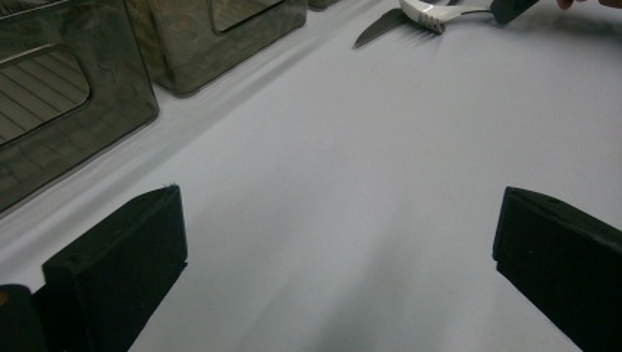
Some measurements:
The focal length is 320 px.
Looking through the camera, the knife at (377, 28) is about 30 centimeters away.
Of the spot at pixel (461, 220) and the spot at pixel (345, 33), the shallower in depth is the spot at pixel (461, 220).
The spot at pixel (272, 311) is at a depth of 13 centimeters.
A straight line from the spot at pixel (370, 242) to the knife at (377, 28) would be 22 centimeters long.
Checking the spot at pixel (167, 33) against the spot at pixel (546, 326), the one with less depth is the spot at pixel (546, 326).
From the look of it, the spot at pixel (370, 242) is 16 centimeters from the camera.
The depth of the spot at pixel (144, 132) is 19 centimeters.
